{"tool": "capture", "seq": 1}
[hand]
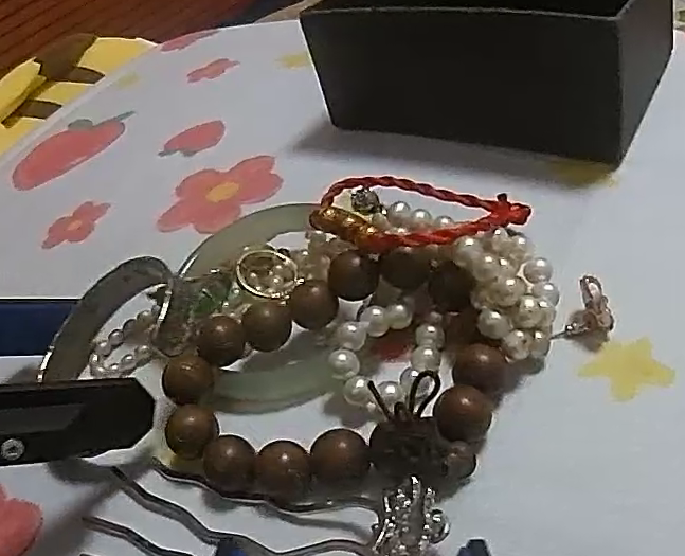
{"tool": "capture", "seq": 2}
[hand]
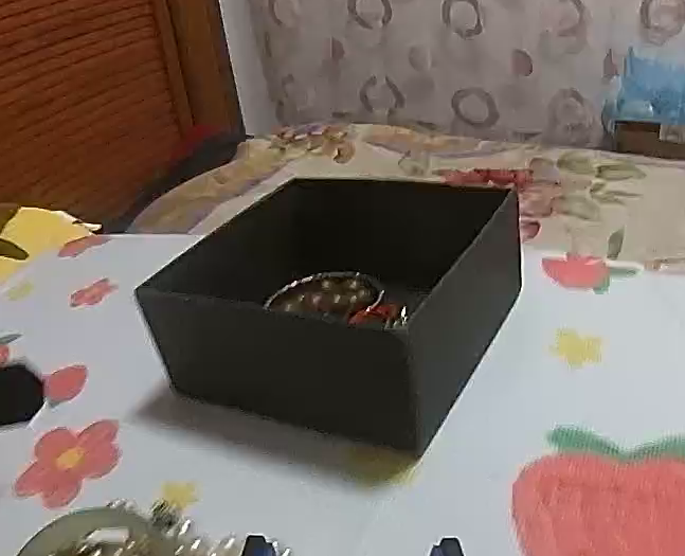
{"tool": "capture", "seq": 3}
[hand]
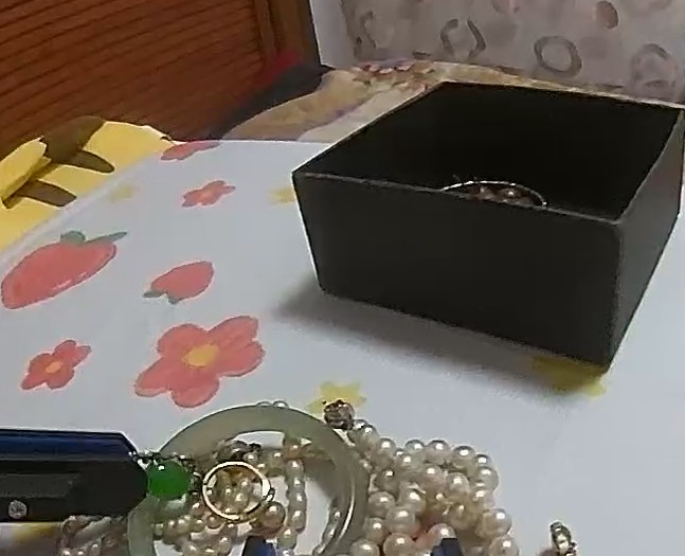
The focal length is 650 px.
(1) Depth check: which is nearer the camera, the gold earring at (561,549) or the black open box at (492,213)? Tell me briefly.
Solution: The gold earring is closer to the camera.
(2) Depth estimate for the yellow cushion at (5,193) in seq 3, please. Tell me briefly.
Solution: It's about 678 mm away.
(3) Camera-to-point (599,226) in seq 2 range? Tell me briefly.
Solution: Maybe 1042 mm.
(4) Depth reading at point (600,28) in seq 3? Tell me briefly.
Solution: Depth: 1872 mm.
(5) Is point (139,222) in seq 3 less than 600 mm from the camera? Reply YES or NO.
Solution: YES.
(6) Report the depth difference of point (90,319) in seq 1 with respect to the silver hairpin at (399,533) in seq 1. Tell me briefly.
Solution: Roughly 62 mm farther from the camera.
